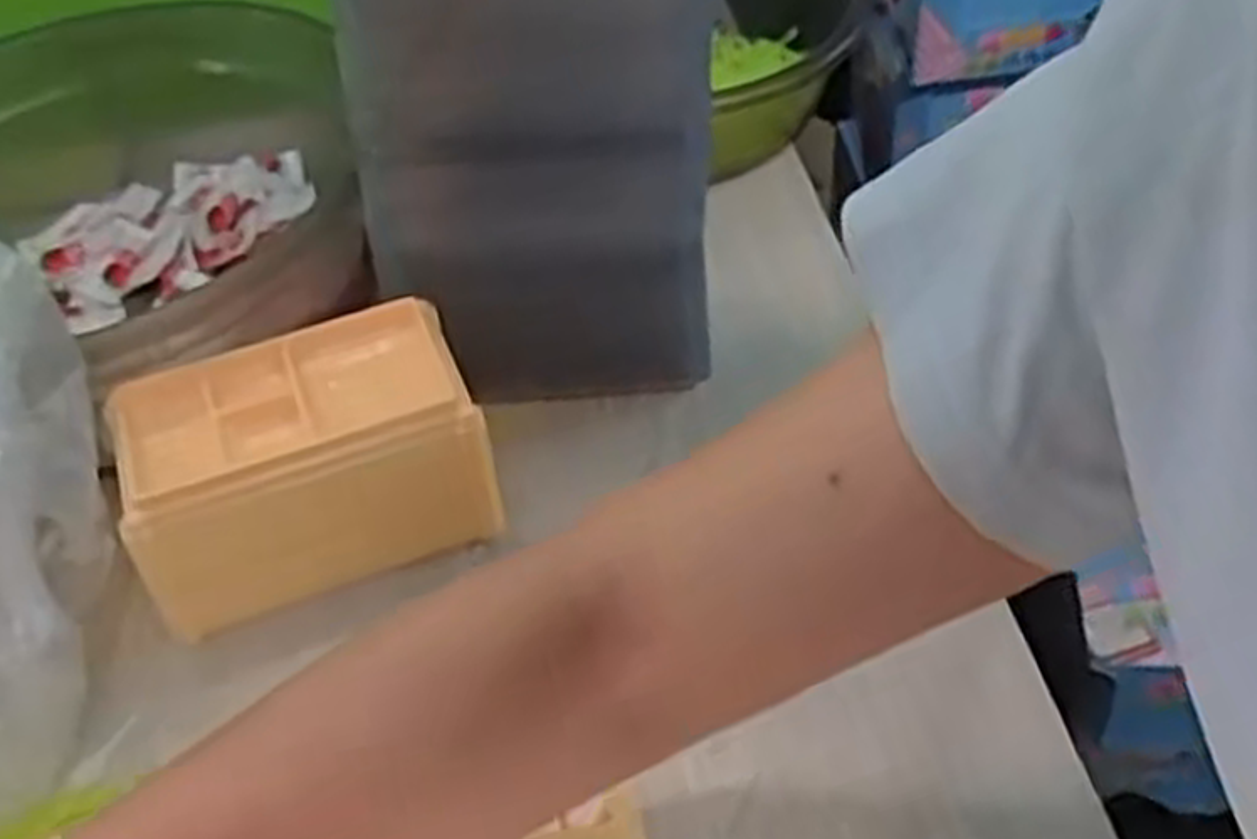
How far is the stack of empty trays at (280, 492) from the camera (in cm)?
52.9
